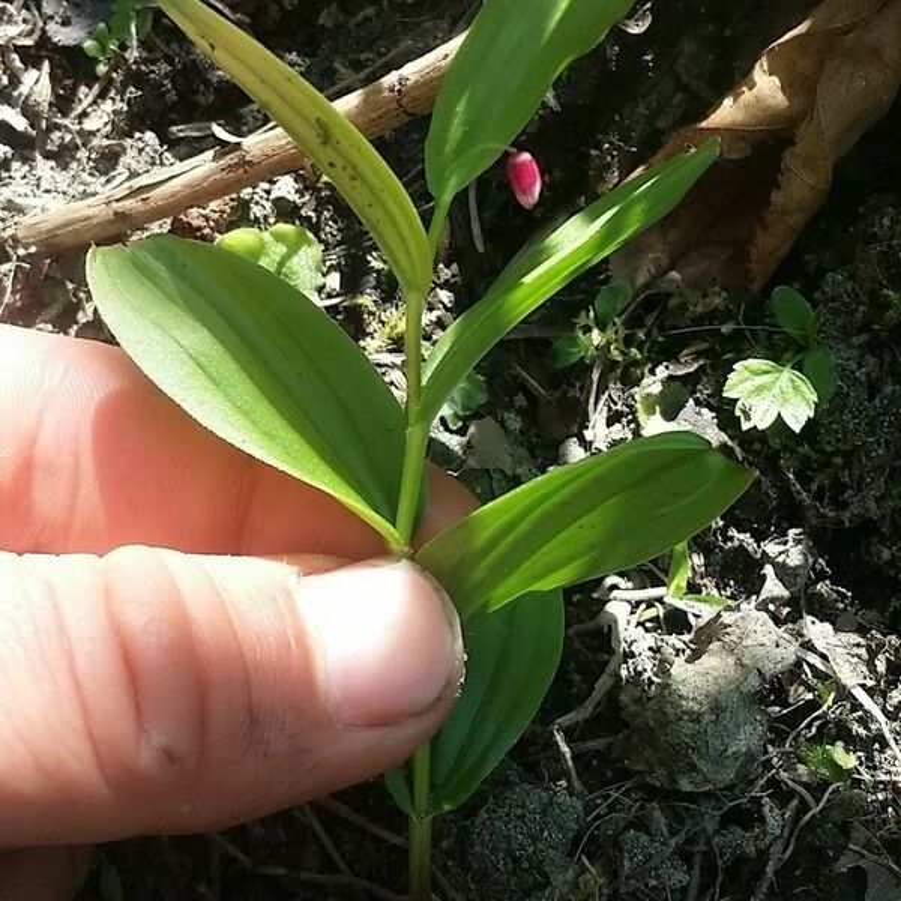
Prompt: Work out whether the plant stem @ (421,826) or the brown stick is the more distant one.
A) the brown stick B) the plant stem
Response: A)

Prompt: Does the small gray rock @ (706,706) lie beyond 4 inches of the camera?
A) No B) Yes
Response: B)

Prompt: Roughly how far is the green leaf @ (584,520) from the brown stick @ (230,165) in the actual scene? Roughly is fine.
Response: 4 inches

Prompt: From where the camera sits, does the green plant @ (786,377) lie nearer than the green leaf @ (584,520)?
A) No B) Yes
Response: A)

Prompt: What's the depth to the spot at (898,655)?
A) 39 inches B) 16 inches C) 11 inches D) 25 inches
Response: C)

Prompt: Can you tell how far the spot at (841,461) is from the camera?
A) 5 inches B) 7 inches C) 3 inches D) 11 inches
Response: D)

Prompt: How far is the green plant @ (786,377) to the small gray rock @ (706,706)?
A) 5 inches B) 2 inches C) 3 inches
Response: B)

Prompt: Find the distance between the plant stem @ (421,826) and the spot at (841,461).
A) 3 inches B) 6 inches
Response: A)

